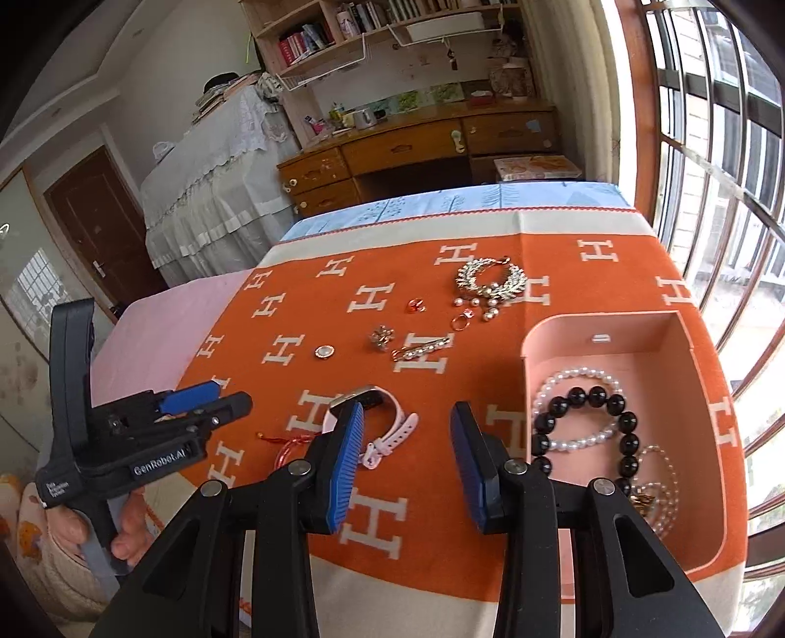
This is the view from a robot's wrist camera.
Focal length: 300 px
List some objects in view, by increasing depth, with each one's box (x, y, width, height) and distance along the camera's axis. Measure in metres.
black bead bracelet: [531, 386, 109, 110]; 0.176 m
white pearl bracelet: [531, 367, 92, 85]; 0.198 m
pink strap smartwatch: [322, 385, 97, 85]; 0.236 m
ring: [450, 310, 24, 22]; 0.280 m
ring: [407, 298, 19, 15]; 0.304 m
round white button: [314, 345, 21, 14]; 0.305 m
orange blanket: [181, 208, 565, 418]; 0.349 m
wooden desk: [278, 99, 283, 118]; 0.968 m

